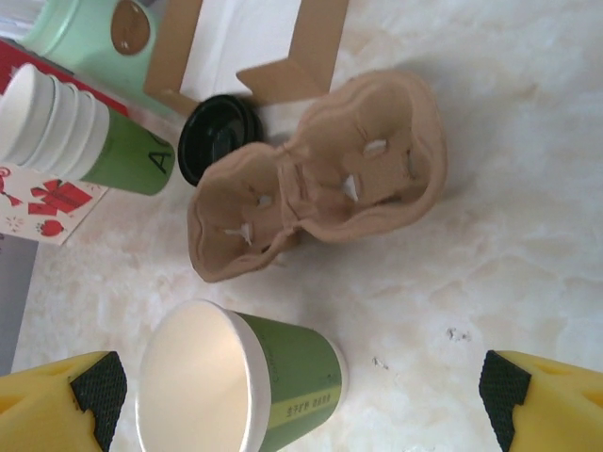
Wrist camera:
Question: Which lies at the greater depth: point (91, 19) or point (189, 421)?
Answer: point (91, 19)

Question: i need the depth for point (84, 303)
Measure in mm. Digits only.
Answer: 484

Question: Camera-wise, point (138, 69) or the cup located at (283, 386), which is closer?
Answer: cup located at (283, 386)

Question: What's farther from the viewpoint: point (25, 329) or point (319, 381)?
Answer: point (25, 329)

Question: Is the camera more than 200 millimeters away from point (516, 430)? Return a boolean.
Answer: false

